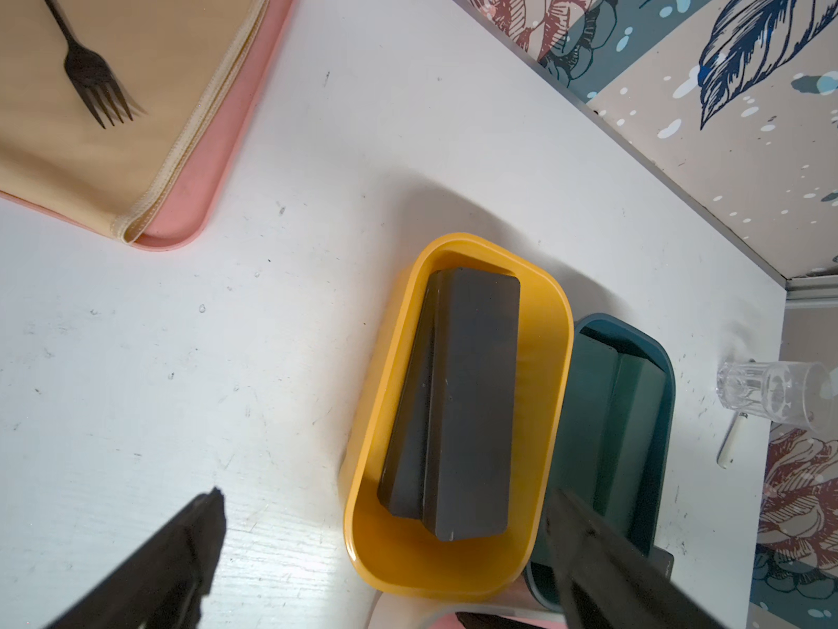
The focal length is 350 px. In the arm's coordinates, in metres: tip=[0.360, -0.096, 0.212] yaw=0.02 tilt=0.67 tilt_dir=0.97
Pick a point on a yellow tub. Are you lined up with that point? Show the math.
Yellow tub: at (410, 564)
Going straight down, the gripper lands at: (280, 392)
Error right in the image: about 0.087 m
Error up in the image: about -0.115 m
Image right, in the arm's axes = (cos(yaw), sin(yaw)) = (cos(0.02), sin(0.02)) = (1.000, 0.020)
Image up, in the arm's axes = (-sin(yaw), cos(yaw)) = (-0.020, 1.000)
Move = error right * image right + error up * image up = 0.087 * (1.000, 0.020) + (-0.115) * (-0.020, 1.000) = (0.089, -0.113) m
Target = tip + move = (0.360, -0.096) + (0.089, -0.113) = (0.449, -0.209) m
Length of the move = sqrt(0.089^2 + (-0.113)^2) = 0.144 m
Lined up (within 0.02 m)? 0.144 >= 0.02, so no
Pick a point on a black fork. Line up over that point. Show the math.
Black fork: at (89, 73)
Going straight down, the gripper lands at: (280, 392)
Error right in the image: about -0.124 m
Error up in the image: about 0.204 m
Image right, in the arm's axes = (cos(yaw), sin(yaw)) = (cos(0.02), sin(0.02)) = (1.000, 0.020)
Image up, in the arm's axes = (-sin(yaw), cos(yaw)) = (-0.020, 1.000)
Move = error right * image right + error up * image up = -0.124 * (1.000, 0.020) + 0.204 * (-0.020, 1.000) = (-0.128, 0.202) m
Target = tip + move = (0.360, -0.096) + (-0.128, 0.202) = (0.232, 0.106) m
Length of the move = sqrt((-0.128)^2 + 0.202^2) = 0.239 m
Already lined up (within 0.02 m)? 0.239 >= 0.02, so no
